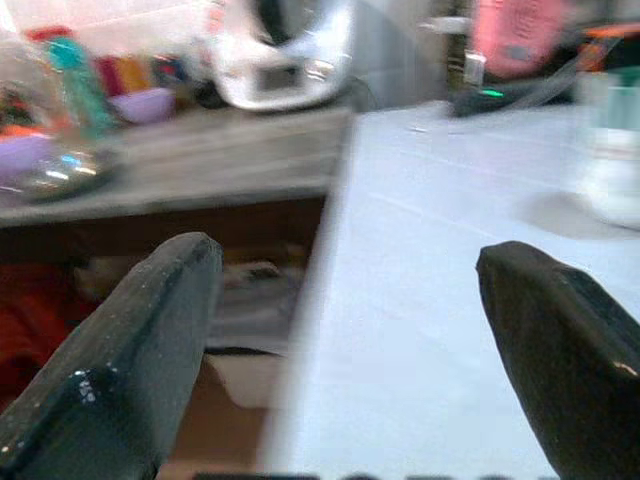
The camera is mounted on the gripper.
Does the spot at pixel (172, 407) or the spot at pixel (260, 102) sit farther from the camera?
the spot at pixel (260, 102)
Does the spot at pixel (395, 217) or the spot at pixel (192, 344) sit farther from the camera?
the spot at pixel (395, 217)
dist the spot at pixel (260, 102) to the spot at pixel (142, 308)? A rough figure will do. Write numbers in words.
seven hundred fifty-one millimetres
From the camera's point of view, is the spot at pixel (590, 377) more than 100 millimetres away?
no
